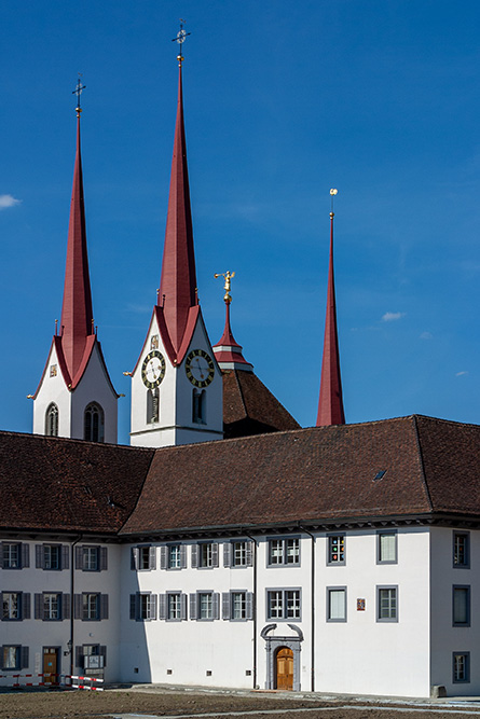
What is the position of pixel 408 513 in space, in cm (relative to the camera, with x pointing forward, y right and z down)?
(4938, 579, 530)

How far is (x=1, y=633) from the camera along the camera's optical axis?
56500 millimetres

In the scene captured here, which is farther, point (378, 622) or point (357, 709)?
point (378, 622)

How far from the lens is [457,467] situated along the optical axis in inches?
2073

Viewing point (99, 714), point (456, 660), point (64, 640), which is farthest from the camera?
point (64, 640)

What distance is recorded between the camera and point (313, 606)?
173ft

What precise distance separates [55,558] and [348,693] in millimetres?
14794

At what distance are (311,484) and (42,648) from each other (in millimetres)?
12969

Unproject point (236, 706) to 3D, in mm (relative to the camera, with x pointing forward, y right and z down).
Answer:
(44031, -99, 10650)

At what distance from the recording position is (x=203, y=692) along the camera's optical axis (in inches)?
2077

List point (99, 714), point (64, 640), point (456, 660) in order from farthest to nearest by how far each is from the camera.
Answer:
point (64, 640), point (456, 660), point (99, 714)

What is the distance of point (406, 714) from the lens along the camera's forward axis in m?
39.8

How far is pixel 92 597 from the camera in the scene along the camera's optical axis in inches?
2377

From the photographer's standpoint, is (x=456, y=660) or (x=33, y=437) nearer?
(x=456, y=660)

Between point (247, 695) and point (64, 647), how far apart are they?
1077cm

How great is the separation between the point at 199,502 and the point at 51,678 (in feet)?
30.3

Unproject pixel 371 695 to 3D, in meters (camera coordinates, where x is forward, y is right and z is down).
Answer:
(49.47, 4.53, 11.59)

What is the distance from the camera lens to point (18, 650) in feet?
187

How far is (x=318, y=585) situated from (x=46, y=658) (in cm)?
1258

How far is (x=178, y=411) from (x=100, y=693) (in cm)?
2847

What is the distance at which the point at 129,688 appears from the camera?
56812 millimetres

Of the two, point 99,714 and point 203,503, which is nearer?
point 99,714

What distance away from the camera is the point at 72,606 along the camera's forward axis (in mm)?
59156
